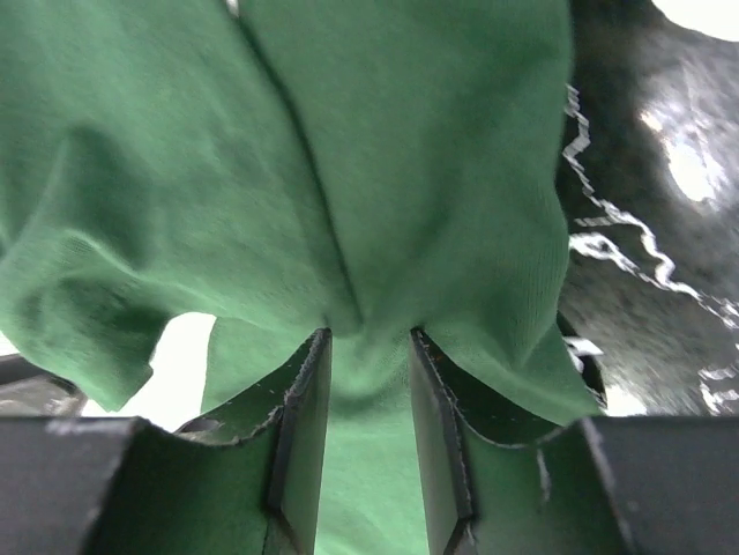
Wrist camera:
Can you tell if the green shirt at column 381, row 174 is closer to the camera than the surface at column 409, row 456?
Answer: Yes
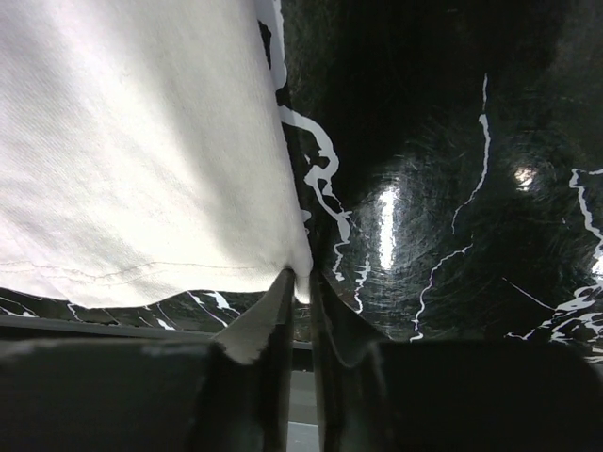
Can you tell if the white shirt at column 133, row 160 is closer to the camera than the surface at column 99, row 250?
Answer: Yes
